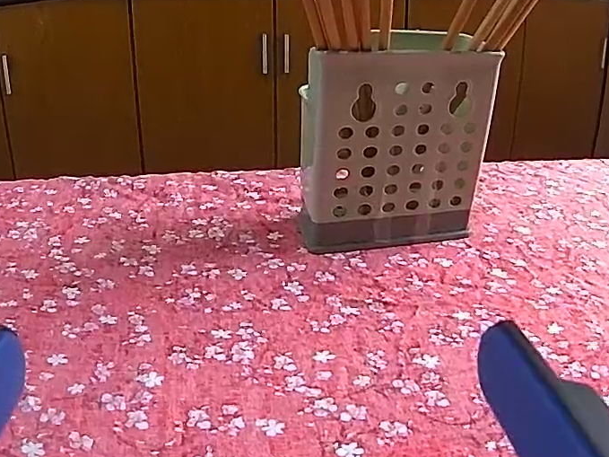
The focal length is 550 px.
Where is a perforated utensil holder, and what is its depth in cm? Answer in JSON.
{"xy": [392, 124], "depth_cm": 34.7}
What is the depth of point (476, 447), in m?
0.219
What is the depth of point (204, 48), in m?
1.420
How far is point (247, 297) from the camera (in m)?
0.337
